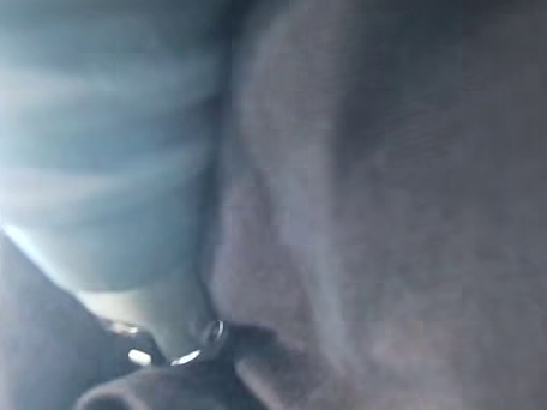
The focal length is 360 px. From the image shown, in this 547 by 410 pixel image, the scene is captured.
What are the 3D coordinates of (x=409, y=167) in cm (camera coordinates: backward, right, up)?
(-9.3, 3.5, 1.0)

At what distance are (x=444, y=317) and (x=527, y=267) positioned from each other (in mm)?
23

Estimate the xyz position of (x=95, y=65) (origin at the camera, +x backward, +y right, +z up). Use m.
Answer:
(-0.099, -0.045, 0.035)

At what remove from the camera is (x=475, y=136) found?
0.088 meters

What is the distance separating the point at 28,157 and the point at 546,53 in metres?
0.132

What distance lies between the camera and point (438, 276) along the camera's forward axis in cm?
9.3

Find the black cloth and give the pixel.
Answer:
(464, 237)

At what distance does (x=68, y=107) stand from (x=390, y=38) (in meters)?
0.083

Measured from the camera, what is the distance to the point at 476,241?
0.292 feet

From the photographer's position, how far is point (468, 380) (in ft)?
0.290

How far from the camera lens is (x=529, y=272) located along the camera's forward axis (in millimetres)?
85

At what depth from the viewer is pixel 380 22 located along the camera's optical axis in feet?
0.292

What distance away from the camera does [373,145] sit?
0.095m

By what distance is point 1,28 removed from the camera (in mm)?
90

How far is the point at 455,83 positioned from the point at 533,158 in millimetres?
26
